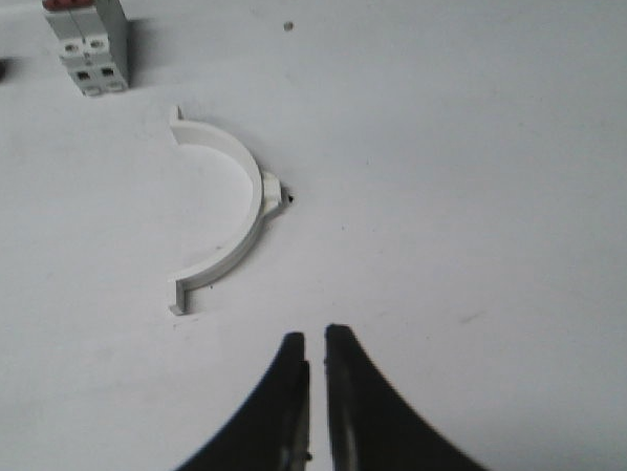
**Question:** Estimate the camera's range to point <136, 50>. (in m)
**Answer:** about 0.412 metres

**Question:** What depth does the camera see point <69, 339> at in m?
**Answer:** about 0.312 metres

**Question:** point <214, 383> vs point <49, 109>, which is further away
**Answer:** point <49, 109>

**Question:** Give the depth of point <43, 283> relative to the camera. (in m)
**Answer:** about 0.328 metres

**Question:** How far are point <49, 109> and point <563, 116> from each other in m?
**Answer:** about 0.379 metres

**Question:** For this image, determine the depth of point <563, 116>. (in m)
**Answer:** about 0.377 metres

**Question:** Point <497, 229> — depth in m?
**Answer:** about 0.339 metres

